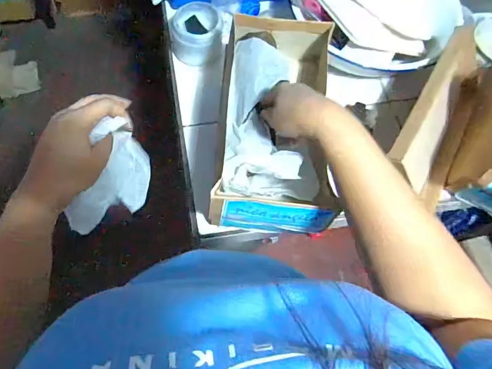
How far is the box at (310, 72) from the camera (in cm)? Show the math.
Opposite edges: (294, 20), (270, 231)
True size ~ 29.5 cm
Apparent size = sqrt((294 - 270)**2 + (231 - 20)**2) = 212 px
Focal length ~ 370 px
Distance = focal length * true size / apparent size = 370 * 29.5 / 212 = 51.5 cm
